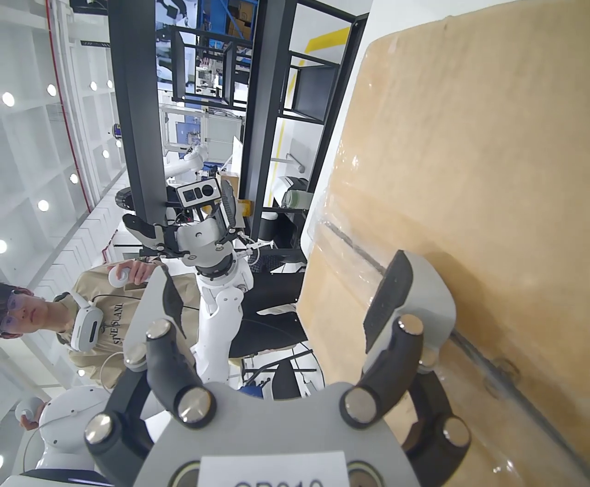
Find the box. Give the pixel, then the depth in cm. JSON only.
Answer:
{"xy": [462, 162], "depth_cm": 8.4}

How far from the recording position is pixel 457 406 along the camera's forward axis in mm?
89

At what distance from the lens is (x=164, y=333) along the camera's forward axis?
0.072 m

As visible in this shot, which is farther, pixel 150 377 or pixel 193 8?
pixel 193 8

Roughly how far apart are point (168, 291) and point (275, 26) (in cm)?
69.3

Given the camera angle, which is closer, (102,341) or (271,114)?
(271,114)

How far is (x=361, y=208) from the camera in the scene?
0.466ft

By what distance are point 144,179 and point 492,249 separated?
0.715m

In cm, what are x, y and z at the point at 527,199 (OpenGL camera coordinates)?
(7.5, 1.5, -6.4)

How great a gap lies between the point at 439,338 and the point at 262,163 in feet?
2.021

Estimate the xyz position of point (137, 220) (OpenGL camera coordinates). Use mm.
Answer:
(-167, 26, -242)

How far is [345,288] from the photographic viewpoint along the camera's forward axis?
0.164 m

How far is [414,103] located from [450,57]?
0.074 ft

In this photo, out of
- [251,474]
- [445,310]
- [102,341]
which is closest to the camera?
[251,474]

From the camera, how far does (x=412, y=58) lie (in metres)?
0.103

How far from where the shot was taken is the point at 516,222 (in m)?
0.068

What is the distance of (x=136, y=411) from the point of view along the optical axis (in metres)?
0.068

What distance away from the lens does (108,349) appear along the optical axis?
0.762 metres
